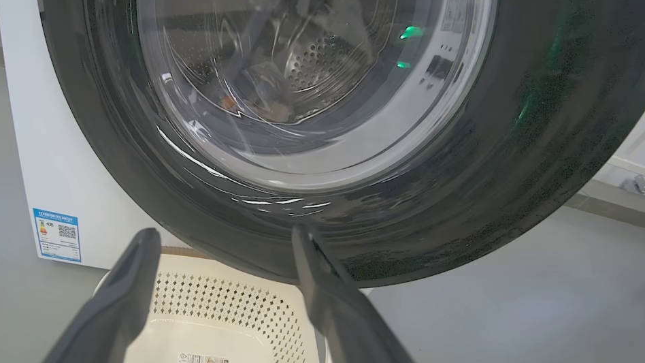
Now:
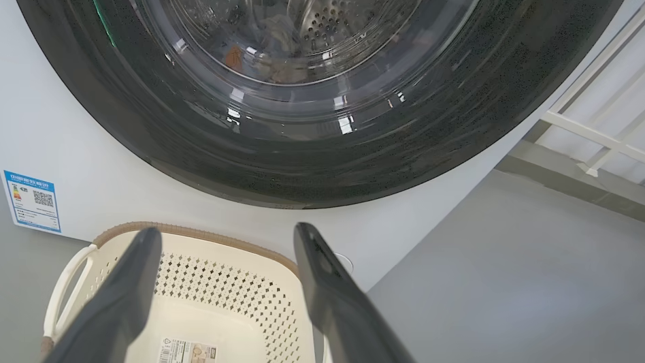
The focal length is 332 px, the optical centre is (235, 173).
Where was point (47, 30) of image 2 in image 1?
[81, 92]
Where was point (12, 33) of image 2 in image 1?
[48, 94]
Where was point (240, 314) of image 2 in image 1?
[248, 328]
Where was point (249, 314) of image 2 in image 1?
[256, 327]
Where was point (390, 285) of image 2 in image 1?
[385, 294]
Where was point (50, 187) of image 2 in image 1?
[74, 221]
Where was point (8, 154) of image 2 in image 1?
[38, 196]
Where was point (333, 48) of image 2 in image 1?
[315, 85]
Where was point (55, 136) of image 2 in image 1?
[80, 176]
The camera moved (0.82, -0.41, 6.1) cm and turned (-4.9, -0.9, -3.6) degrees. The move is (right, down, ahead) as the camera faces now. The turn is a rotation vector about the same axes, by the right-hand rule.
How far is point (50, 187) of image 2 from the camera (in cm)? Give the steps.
Match in image 1: (74, 221)
Lens distortion: small
With the camera's turn undone = (74, 221) rotated by (4.9, 0.9, 3.6) degrees = (80, 182)
Parallax in x = 80 - 50 = 30 px
Pixels from centre = 80 - 235 = -155 px
Depth = (focal length * move right - pixels from centre * move ahead) / parallax = (332 * 0.82 - (-155) * 6.1) / 30 = (272.24 - (-945.5)) / 30 = 1217.74 / 30 = 40.6 cm
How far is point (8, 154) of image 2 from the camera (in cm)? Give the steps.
Match in image 1: (38, 196)
Lens distortion: small
With the camera's turn undone = (38, 196) rotated by (4.9, 0.9, 3.6) degrees = (45, 155)
Parallax in x = 45 - 8 = 37 px
Pixels from centre = 45 - 235 = -190 px
Depth = (focal length * move right - pixels from centre * move ahead) / parallax = (332 * 0.82 - (-190) * 6.1) / 37 = (272.24 - (-1159)) / 37 = 1431.24 / 37 = 38.7 cm
